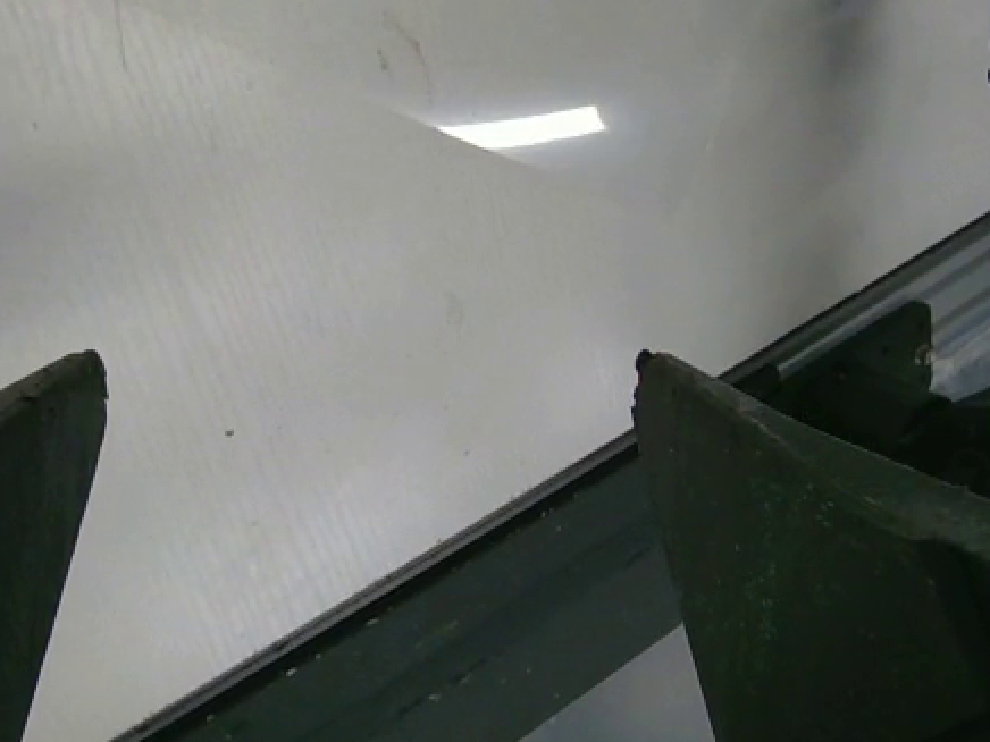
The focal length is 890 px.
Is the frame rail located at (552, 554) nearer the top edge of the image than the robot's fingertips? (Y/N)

N.

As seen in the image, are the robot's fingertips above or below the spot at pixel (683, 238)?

Below.

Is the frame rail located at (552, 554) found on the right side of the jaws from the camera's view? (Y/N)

Y.

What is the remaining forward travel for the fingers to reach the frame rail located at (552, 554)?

4.0 in.

